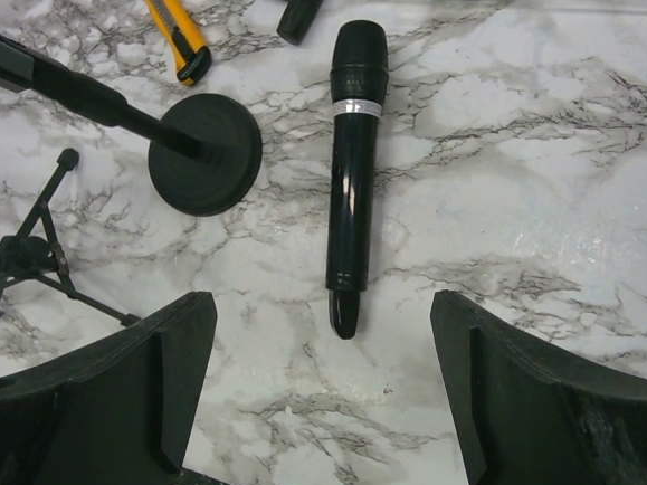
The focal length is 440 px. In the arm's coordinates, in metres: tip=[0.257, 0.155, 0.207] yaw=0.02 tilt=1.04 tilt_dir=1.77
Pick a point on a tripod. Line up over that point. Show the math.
Tripod: at (22, 257)
Going straight down, the gripper lands at: (407, 303)
Gap right in the picture ≈ -0.312 m
Gap up in the picture ≈ 0.041 m
Picture right, in the arm's axes = (cos(yaw), sin(yaw)) = (cos(0.02), sin(0.02)) = (1.000, 0.020)
Picture up, in the arm's axes = (-sin(yaw), cos(yaw)) = (-0.020, 1.000)
Move = gap right × picture right + gap up × picture up = -0.312 × (1.000, 0.020) + 0.041 × (-0.020, 1.000) = (-0.313, 0.035) m
New position = tip + move = (0.257, 0.155) + (-0.313, 0.035) = (-0.056, 0.190) m
Length of the move = √((-0.313)² + 0.035²) = 0.315 m
Lined up before the move (within 0.02 m)? 0.315 ≥ 0.02, so no
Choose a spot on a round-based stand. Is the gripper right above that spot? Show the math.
Round-based stand: at (205, 186)
Going straight down, the gripper lands at: (407, 303)
Gap right in the picture ≈ -0.167 m
Gap up in the picture ≈ 0.101 m
Picture right, in the arm's axes = (cos(yaw), sin(yaw)) = (cos(0.02), sin(0.02)) = (1.000, 0.020)
Picture up, in the arm's axes = (-sin(yaw), cos(yaw)) = (-0.020, 1.000)
Move = gap right × picture right + gap up × picture up = -0.167 × (1.000, 0.020) + 0.101 × (-0.020, 1.000) = (-0.169, 0.098) m
New position = tip + move = (0.257, 0.155) + (-0.169, 0.098) = (0.088, 0.253) m
Length of the move = √((-0.169)² + 0.098²) = 0.195 m
Lined up (within 0.02 m)? 0.195 ≥ 0.02, so no
